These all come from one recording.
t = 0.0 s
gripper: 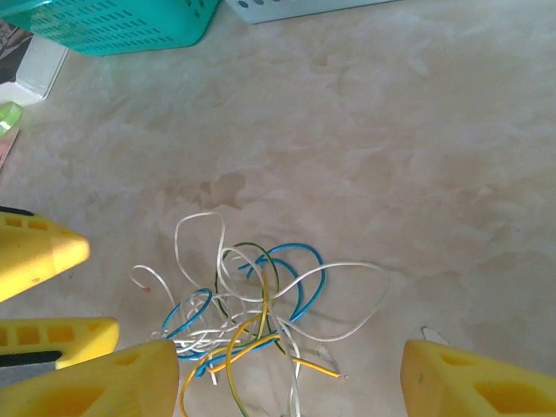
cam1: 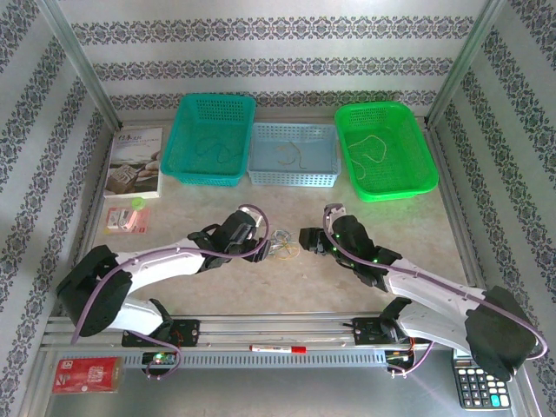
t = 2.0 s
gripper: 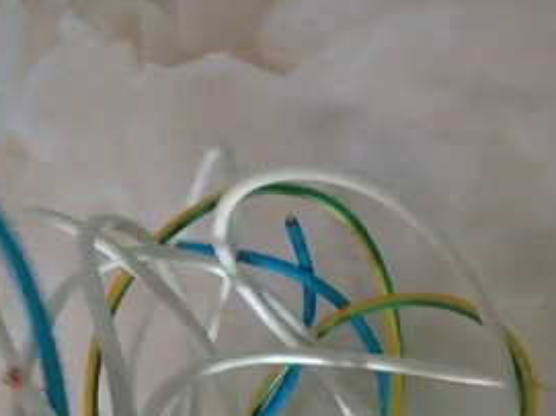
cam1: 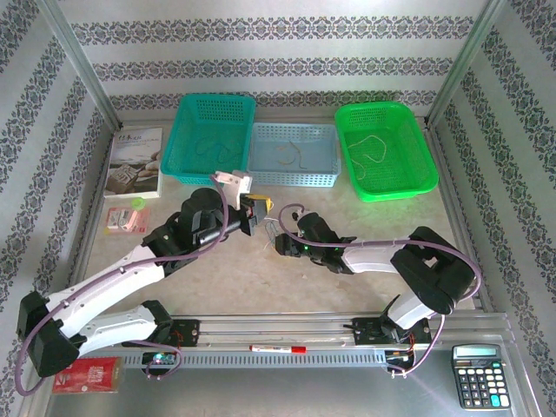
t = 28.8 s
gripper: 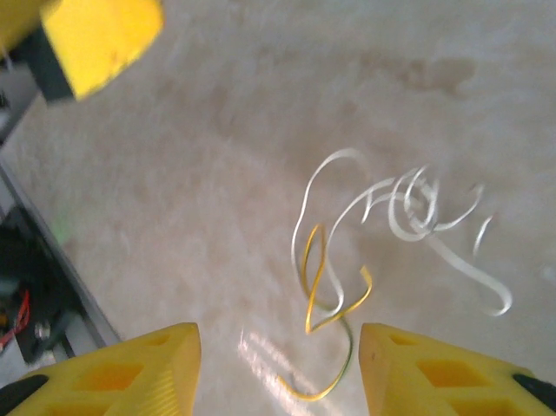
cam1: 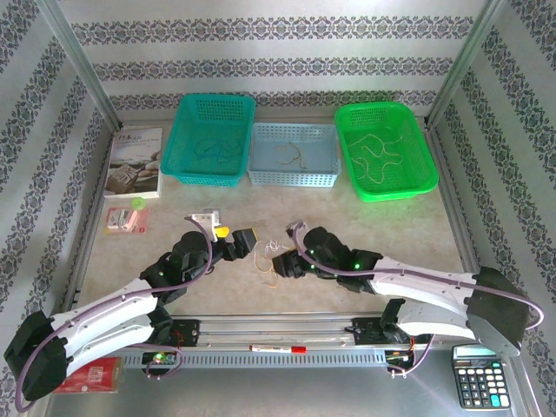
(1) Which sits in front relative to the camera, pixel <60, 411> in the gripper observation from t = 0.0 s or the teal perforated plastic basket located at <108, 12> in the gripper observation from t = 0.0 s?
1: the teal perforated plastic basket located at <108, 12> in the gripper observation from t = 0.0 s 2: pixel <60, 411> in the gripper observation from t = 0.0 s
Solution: 2: pixel <60, 411> in the gripper observation from t = 0.0 s
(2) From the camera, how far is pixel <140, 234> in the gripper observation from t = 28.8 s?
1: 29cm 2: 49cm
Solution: 1: 29cm
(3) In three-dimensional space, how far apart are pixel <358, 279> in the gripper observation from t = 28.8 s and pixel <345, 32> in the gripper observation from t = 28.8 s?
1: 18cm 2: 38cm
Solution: 1: 18cm
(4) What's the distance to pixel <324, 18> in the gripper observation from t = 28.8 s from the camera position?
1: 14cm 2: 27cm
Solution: 2: 27cm
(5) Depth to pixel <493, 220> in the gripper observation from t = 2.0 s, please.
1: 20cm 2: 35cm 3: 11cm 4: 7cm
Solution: 3: 11cm
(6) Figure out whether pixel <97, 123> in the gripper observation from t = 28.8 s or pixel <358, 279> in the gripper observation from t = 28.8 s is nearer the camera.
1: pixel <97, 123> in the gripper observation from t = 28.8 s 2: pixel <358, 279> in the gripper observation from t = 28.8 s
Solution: 2: pixel <358, 279> in the gripper observation from t = 28.8 s
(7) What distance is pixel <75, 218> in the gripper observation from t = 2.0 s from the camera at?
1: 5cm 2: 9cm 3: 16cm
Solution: 3: 16cm
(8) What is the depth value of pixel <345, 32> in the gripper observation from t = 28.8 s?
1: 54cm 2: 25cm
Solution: 2: 25cm
